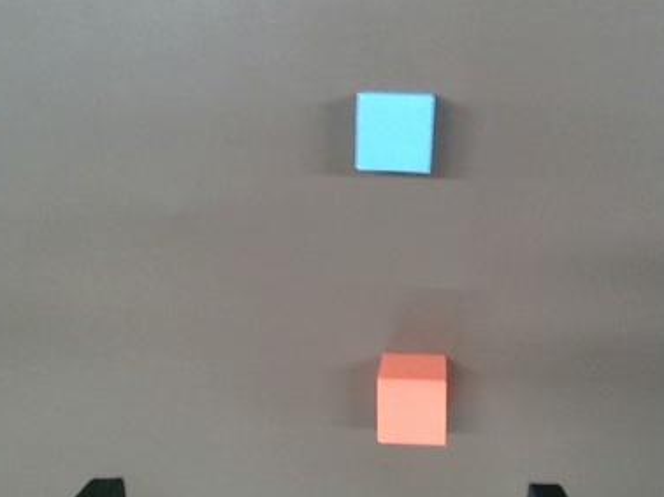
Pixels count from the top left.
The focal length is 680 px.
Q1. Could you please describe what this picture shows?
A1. Two blocks, one light blue and one orange, sit apart on a plain grey-brown surface, with the dark tips of a gripper visible at the bottom edge.

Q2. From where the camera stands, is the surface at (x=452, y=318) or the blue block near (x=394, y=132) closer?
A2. The blue block near (x=394, y=132).

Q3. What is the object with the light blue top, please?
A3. A small block

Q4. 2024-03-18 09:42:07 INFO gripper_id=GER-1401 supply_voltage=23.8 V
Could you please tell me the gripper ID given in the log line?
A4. The gripper ID is GER-1401.

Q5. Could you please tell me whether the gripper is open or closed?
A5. It is open.

